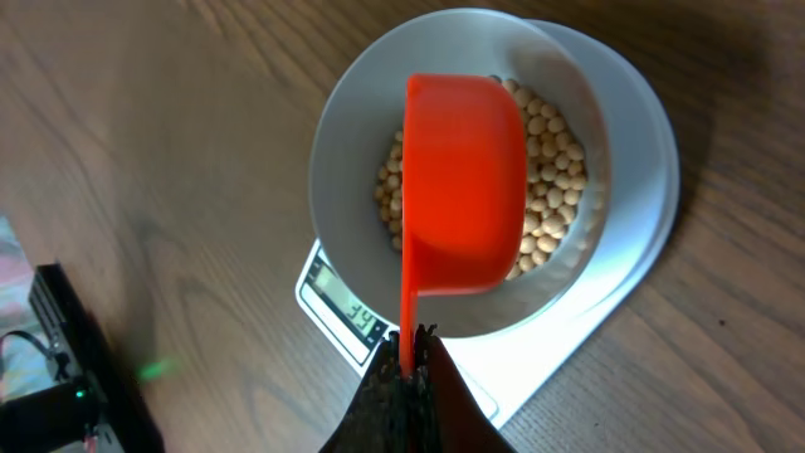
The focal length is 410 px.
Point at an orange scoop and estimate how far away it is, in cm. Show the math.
Location: (462, 140)
Edges: (403, 224), (521, 226)
Apparent span = sqrt((521 - 403)**2 + (226 - 224)**2) = 118 px
True span ~ 2.8 cm
Distance from the camera = focal length * true span / apparent span = 410 * 2.8 / 118 = 9.7 cm
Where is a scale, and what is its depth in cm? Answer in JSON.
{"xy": [510, 359], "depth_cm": 19.9}
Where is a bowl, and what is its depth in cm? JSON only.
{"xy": [468, 39], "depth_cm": 15.2}
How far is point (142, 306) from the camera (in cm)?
42.2
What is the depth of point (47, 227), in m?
0.546
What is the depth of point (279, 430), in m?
0.320
